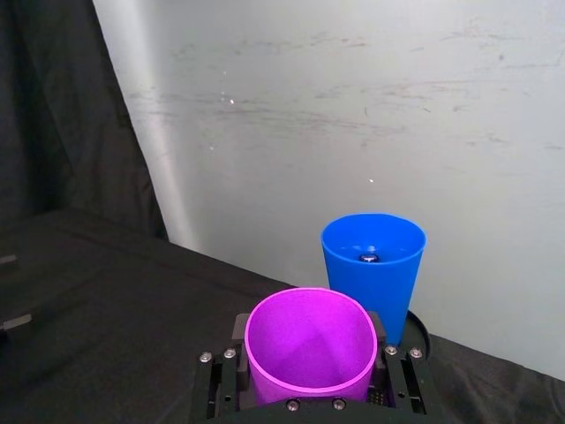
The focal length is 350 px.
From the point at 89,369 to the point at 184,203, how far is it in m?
0.67

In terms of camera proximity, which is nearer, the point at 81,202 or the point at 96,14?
the point at 96,14

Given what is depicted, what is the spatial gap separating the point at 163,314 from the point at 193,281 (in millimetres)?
65

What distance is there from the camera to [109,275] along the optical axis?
0.51 metres

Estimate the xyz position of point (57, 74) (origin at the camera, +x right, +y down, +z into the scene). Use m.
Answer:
(-0.468, -0.289, 0.720)

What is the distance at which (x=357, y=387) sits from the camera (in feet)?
0.39

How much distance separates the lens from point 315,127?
662 millimetres

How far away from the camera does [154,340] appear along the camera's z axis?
387mm

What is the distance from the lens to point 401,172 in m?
0.61

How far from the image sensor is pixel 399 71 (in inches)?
21.33

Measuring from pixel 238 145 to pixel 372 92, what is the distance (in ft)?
1.07

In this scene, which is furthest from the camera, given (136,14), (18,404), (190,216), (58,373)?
(190,216)

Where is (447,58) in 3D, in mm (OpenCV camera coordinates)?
(240, -223, 499)

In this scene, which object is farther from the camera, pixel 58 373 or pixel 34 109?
pixel 34 109

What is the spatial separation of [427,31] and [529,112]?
18.1cm

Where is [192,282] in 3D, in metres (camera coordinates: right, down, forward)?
(-0.123, 0.095, 0.475)

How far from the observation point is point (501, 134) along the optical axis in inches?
19.70

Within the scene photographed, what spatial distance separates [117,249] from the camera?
1.865ft

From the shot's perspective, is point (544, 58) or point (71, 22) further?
point (71, 22)

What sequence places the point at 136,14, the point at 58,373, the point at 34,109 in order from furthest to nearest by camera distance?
the point at 136,14, the point at 34,109, the point at 58,373

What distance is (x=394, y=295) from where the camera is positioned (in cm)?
19.9

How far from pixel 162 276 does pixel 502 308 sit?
57.7 cm

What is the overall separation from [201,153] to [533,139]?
0.67 metres
